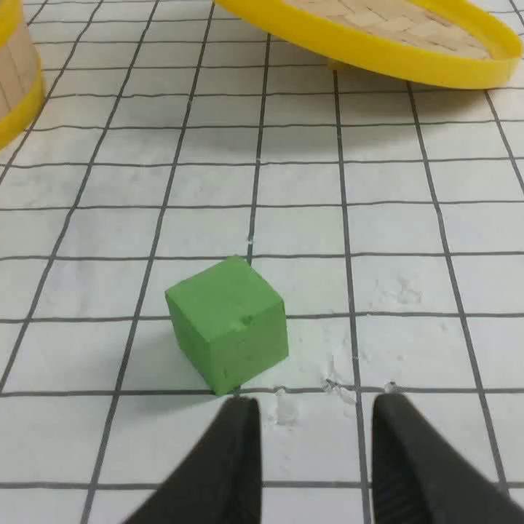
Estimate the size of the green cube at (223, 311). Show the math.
Real size ≈ 4.8 cm
Endpoints: (198, 273), (262, 372)
Apparent size = √((262 - 198)² + (372 - 273)²) = 118 px
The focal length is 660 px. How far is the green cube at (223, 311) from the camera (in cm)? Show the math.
Distance = focal length · real size / apparent size = 660 · 4.8 / 118 = 26.8 cm
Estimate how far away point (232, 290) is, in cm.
25.6
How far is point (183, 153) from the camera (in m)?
0.392
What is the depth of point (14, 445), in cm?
25.2
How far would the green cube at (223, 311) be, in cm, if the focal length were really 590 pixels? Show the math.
Distance = focal length · real size / apparent size = 590 · 4.8 / 118 = 24.0 cm
